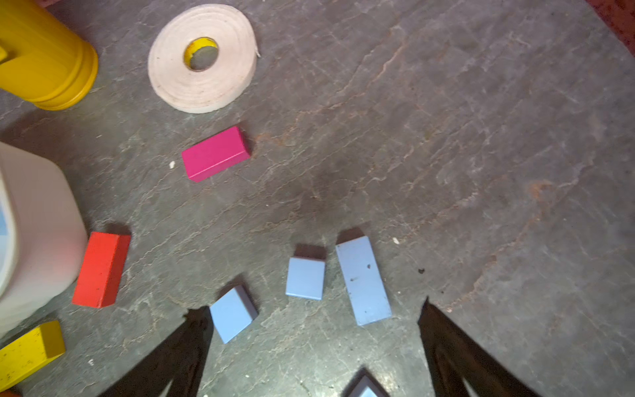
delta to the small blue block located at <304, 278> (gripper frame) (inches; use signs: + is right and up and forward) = [-0.3, -2.0, 2.9]
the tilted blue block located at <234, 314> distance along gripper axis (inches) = 2.4
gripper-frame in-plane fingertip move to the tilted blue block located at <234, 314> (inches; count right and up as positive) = [-2.6, -3.0]
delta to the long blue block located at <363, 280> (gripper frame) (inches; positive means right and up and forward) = [1.5, -1.9, 2.7]
